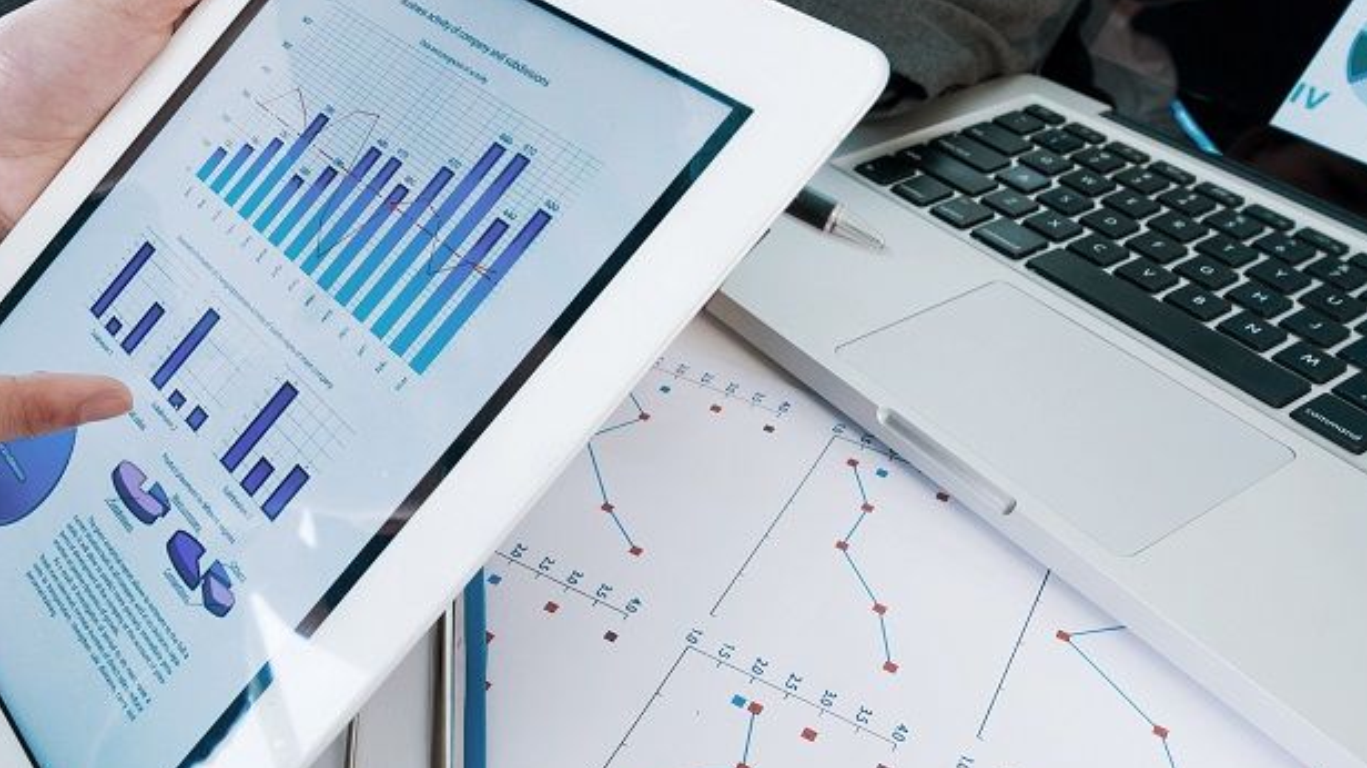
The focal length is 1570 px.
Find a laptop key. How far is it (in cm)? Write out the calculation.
Pixel: (1175, 331)
Edges: (1035, 256), (1301, 396)
Apparent span = sqrt((1301 - 1035)^2 + (396 - 256)^2) = 301 px
Physical span: about 8.1 cm
Depth = focal length * physical span / apparent span = 1570 * 8.1 / 301 = 42.2 cm
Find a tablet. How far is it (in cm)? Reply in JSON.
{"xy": [307, 362], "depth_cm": 32.3}
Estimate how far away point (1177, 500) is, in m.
0.374
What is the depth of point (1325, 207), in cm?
47.1
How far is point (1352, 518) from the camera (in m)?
0.367
